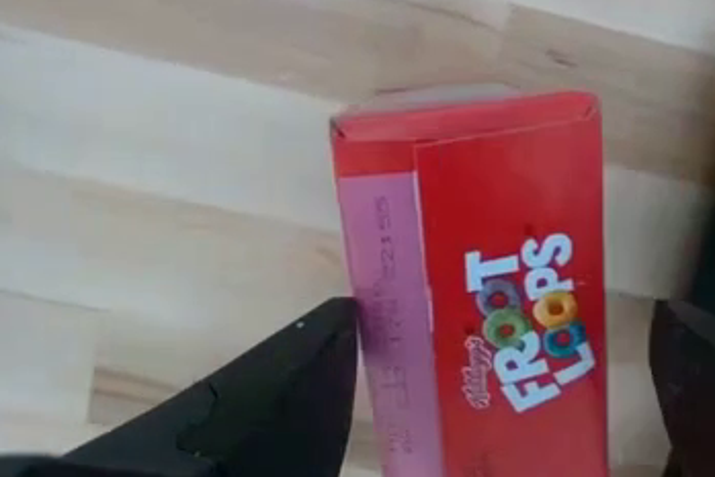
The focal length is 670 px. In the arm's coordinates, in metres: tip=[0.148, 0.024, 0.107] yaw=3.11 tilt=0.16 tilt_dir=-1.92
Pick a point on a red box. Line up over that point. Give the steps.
Red box: pixel (468, 162)
Spot straight below the gripper: (511, 328)
Error right in the picture ≈ -0.009 m
Error up in the picture ≈ 0.029 m
Picture right, in the arm's axes = (cos(yaw), sin(yaw)) = (cos(3.11), sin(3.11)) = (-1.000, 0.032)
Picture up, in the arm's axes = (-sin(yaw), cos(yaw)) = (-0.032, -1.000)
Move = error right · picture right + error up · picture up = -0.009 · (-1.000, 0.032) + 0.029 · (-0.032, -1.000) = (0.008, -0.029) m
Goal = tip + move = (0.148, 0.024) + (0.008, -0.029) = (0.156, -0.005) m
Length of the move = √(0.008² + (-0.029)²) = 0.030 m
Already lined up (within 0.02 m)? 0.030 ≥ 0.02, so no
